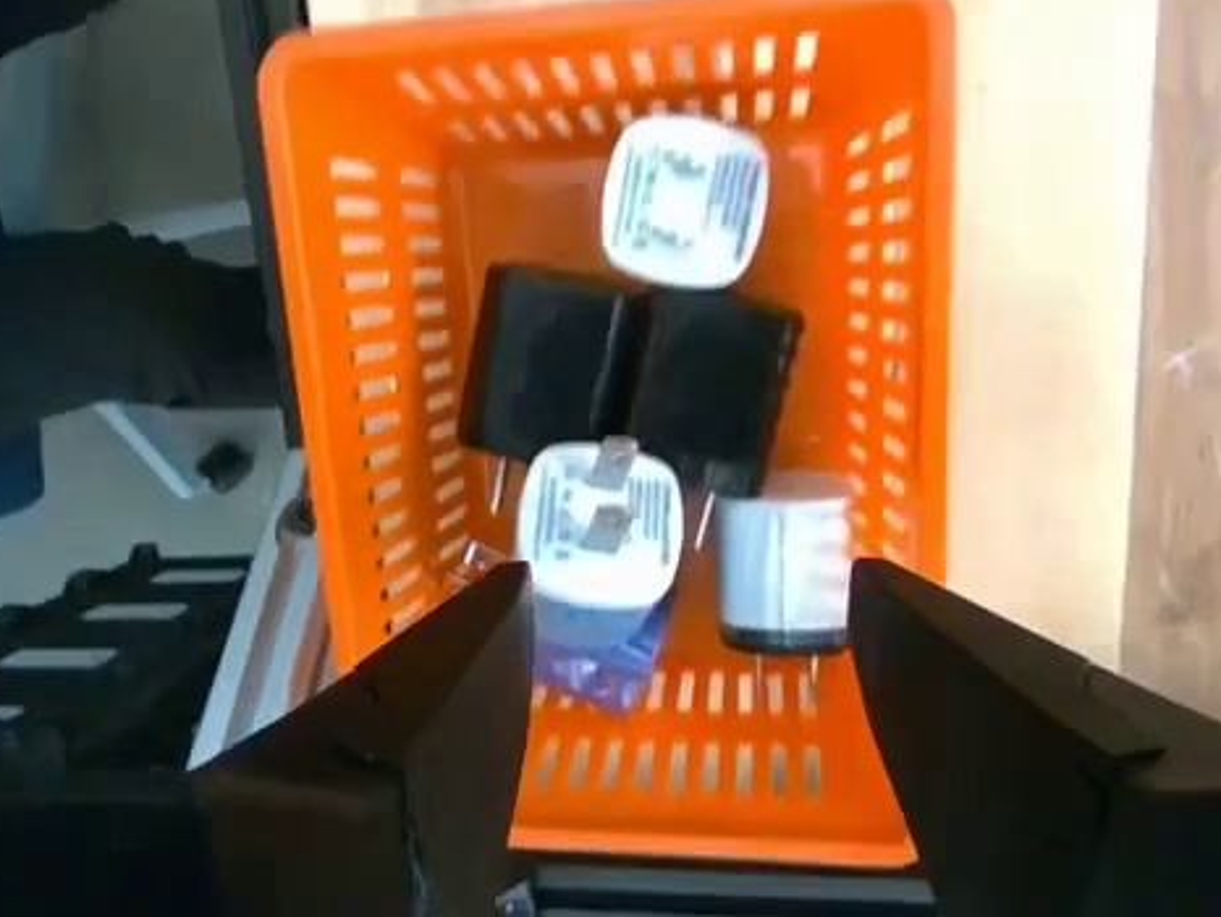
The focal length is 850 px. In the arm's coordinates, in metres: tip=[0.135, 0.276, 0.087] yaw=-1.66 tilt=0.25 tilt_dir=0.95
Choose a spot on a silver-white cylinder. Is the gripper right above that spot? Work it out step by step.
Silver-white cylinder: at (784, 564)
Where the gripper would land: (755, 470)
Error right in the image ~ 0.007 m
Error up in the image ~ -0.019 m
Image right, in the arm's axes = (cos(yaw), sin(yaw)) = (cos(-1.66), sin(-1.66)) = (-0.089, -0.996)
Image up, in the arm's axes = (-sin(yaw), cos(yaw)) = (0.996, -0.089)
Move = error right * image right + error up * image up = 0.007 * (-0.089, -0.996) + (-0.019) * (0.996, -0.089) = (-0.020, -0.005) m
New position = tip + move = (0.135, 0.276) + (-0.020, -0.005) = (0.115, 0.271) m
Distance to move = sqrt((-0.020)**2 + (-0.005)**2) = 0.021 m
Lined up (within 0.02 m)? 0.021 >= 0.02, so no
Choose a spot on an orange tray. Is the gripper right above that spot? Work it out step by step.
Orange tray: at (900, 286)
Where the gripper would land: (755, 470)
Error right in the image ~ 0.025 m
Error up in the image ~ 0.037 m
Image right, in the arm's axes = (cos(yaw), sin(yaw)) = (cos(-1.66), sin(-1.66)) = (-0.089, -0.996)
Image up, in the arm's axes = (-sin(yaw), cos(yaw)) = (0.996, -0.089)
Move = error right * image right + error up * image up = 0.025 * (-0.089, -0.996) + 0.037 * (0.996, -0.089) = (0.035, -0.028) m
New position = tip + move = (0.135, 0.276) + (0.035, -0.028) = (0.170, 0.248) m
Distance to move = sqrt(0.035**2 + (-0.028)**2) = 0.045 m
Lined up (within 0.02 m)? 0.045 >= 0.02, so no
